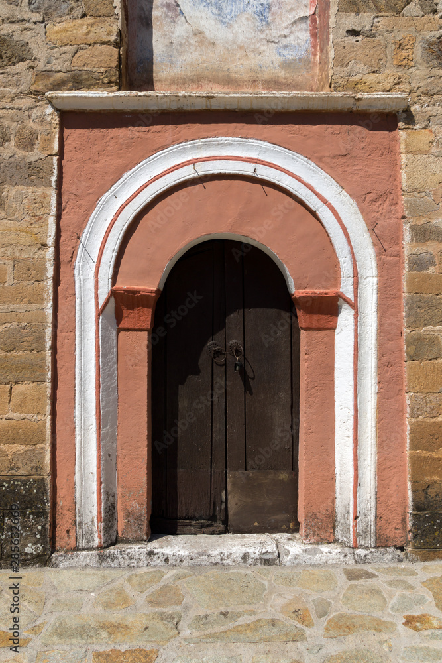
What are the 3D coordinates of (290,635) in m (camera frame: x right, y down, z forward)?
(0.34, 1.50, 2.30)

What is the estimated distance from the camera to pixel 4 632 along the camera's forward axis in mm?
2342

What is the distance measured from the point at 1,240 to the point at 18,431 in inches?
49.2

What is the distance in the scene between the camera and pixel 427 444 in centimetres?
306

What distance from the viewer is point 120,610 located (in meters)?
2.51

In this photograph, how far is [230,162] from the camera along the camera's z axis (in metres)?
3.15

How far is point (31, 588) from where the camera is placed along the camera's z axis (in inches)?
107

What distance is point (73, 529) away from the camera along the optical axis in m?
3.04

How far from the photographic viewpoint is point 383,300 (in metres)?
3.13

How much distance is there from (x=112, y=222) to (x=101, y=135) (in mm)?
602

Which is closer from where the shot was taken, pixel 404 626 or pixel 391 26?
pixel 404 626

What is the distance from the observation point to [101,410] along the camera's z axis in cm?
306

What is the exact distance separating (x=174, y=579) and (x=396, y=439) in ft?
5.47

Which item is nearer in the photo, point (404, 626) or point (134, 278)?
point (404, 626)

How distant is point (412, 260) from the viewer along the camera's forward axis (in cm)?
311

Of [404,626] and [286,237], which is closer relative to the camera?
[404,626]

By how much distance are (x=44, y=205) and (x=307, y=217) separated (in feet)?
5.76

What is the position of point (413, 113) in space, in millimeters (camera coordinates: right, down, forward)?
(1300, -1477, 3160)

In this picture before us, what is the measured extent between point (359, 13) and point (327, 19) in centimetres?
21

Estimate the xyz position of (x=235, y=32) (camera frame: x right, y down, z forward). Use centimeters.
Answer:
(11, -220, 345)

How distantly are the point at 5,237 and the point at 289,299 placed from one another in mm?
1974
